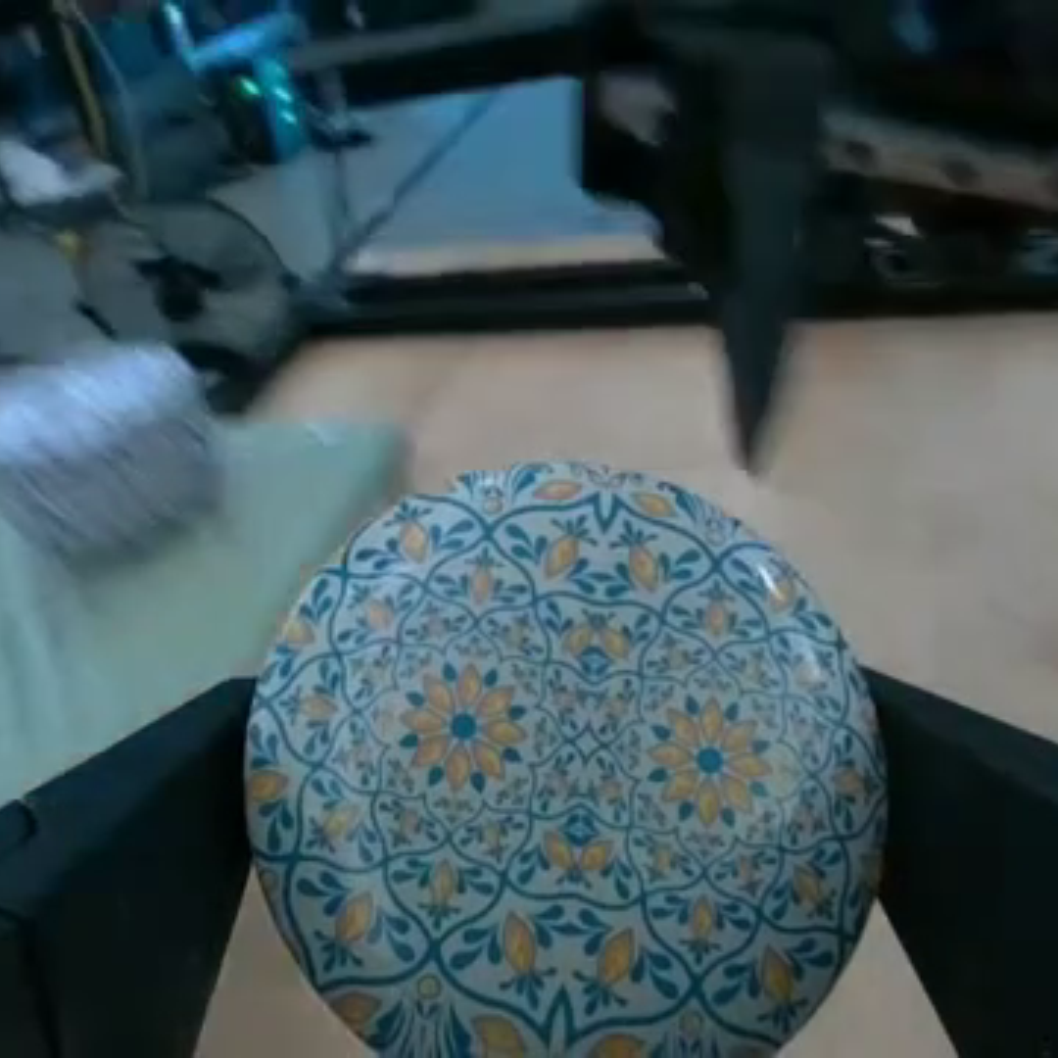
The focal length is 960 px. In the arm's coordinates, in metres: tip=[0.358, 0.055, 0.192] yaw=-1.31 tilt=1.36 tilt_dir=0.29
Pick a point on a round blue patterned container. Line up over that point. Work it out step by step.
Round blue patterned container: at (568, 762)
Going straight down, the gripper lands at: (536, 704)
Error right in the image ≈ 0.003 m
Error up in the image ≈ -0.021 m
Image right, in the arm's axes = (cos(yaw), sin(yaw)) = (cos(-1.31), sin(-1.31)) = (0.258, -0.966)
Image up, in the arm's axes = (-sin(yaw), cos(yaw)) = (0.966, 0.258)
Move = error right * image right + error up * image up = 0.003 * (0.258, -0.966) + (-0.021) * (0.966, 0.258) = (-0.020, -0.008) m
Goal = tip + move = (0.358, 0.055) + (-0.020, -0.008) = (0.338, 0.047) m
Length of the move = sqrt((-0.020)^2 + (-0.008)^2) = 0.022 m
Lined up before moving (within 0.02 m)? 0.022 >= 0.02, so no
